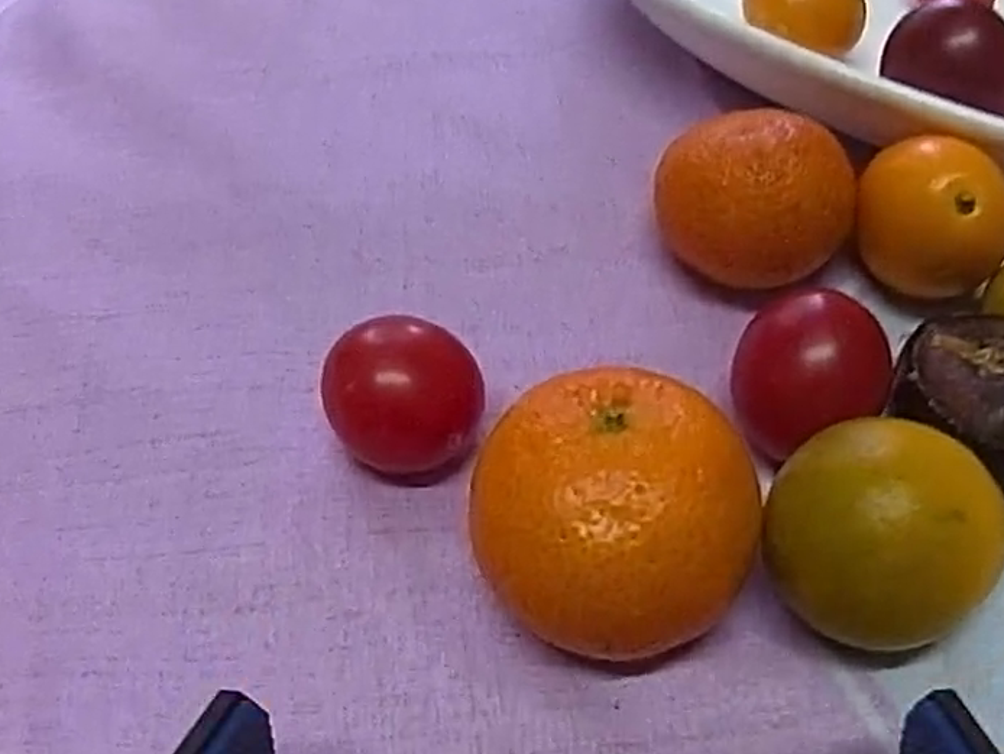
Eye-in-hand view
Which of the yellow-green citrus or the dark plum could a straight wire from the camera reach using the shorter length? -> the yellow-green citrus
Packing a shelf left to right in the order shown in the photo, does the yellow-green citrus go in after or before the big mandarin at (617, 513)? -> after
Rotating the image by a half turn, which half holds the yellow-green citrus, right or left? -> left
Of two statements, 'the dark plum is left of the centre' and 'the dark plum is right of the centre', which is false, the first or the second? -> the first
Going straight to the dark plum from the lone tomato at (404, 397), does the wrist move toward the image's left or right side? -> right
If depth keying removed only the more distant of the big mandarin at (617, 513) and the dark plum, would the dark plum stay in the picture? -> no
